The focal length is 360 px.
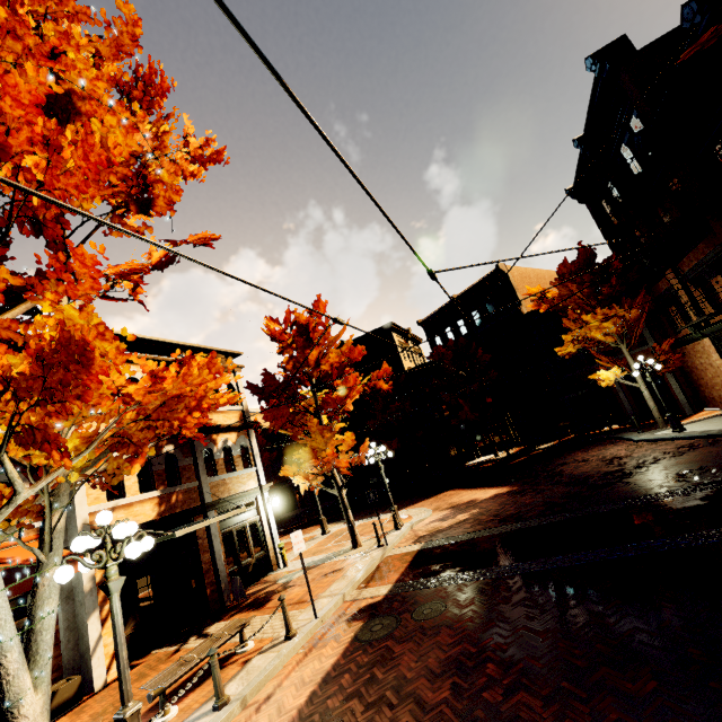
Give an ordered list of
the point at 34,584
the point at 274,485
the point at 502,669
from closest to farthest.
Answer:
the point at 502,669 → the point at 34,584 → the point at 274,485

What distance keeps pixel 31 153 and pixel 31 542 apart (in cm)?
945

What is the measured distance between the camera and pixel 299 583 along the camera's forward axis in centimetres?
1198

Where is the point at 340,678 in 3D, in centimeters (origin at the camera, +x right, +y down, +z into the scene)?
(-36, 543, 618)

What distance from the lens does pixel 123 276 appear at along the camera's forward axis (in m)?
7.80

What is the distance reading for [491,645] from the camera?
573 centimetres

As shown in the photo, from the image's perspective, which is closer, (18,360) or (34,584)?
(18,360)

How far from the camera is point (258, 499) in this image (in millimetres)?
15484

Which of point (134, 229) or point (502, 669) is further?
point (134, 229)

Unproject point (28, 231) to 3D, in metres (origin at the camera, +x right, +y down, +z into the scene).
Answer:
(-4.47, -1.74, 4.86)

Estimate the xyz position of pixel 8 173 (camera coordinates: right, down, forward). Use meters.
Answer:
(-4.56, -2.43, 4.67)

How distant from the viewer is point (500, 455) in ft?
93.9

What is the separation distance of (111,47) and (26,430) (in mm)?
9217

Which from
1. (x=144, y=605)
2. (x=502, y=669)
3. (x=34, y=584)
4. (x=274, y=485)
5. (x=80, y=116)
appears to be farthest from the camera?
(x=274, y=485)

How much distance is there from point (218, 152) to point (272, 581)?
46.4ft

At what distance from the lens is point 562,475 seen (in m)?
15.8

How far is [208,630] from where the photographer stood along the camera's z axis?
10.3 metres

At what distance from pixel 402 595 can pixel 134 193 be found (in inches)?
467

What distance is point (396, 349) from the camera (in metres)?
36.5

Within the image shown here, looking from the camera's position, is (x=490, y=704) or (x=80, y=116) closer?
(x=490, y=704)

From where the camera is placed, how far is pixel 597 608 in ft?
19.0

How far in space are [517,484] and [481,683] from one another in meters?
13.3

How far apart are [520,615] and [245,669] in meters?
5.49
